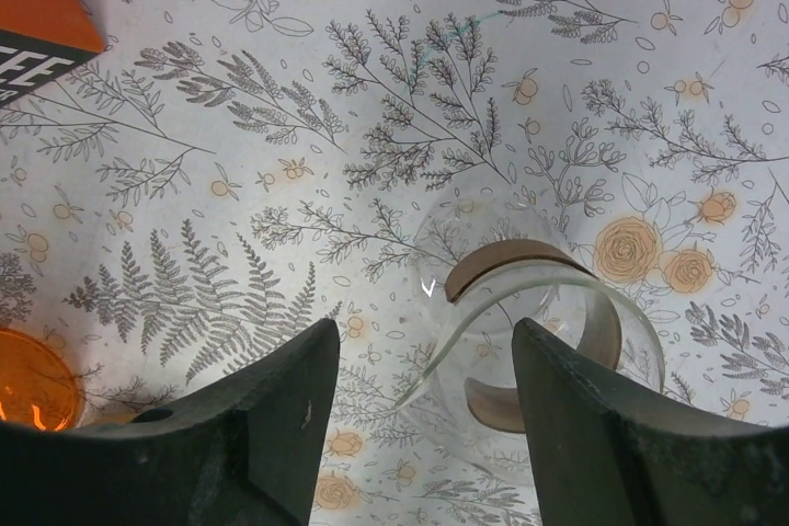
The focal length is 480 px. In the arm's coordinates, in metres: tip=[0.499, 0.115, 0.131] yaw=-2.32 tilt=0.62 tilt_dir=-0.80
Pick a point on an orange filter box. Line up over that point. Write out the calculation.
Orange filter box: pixel (27, 38)
Spot straight below the gripper: (420, 245)
Error right in the picture ≈ -0.159 m
Error up in the picture ≈ 0.099 m
Picture right, in the arm's axes = (cos(yaw), sin(yaw)) = (cos(-2.32), sin(-2.32)) = (-0.681, -0.732)
Picture up, in the arm's axes = (-sin(yaw), cos(yaw)) = (0.732, -0.681)
Move = error right · picture right + error up · picture up = -0.159 · (-0.681, -0.732) + 0.099 · (0.732, -0.681) = (0.181, 0.049) m
New position = tip + move = (0.499, 0.115) + (0.181, 0.049) = (0.680, 0.164) m
Distance to move = √(0.181² + 0.049²) = 0.188 m
Lined up before moving (within 0.02 m)? 0.188 ≥ 0.02, so no
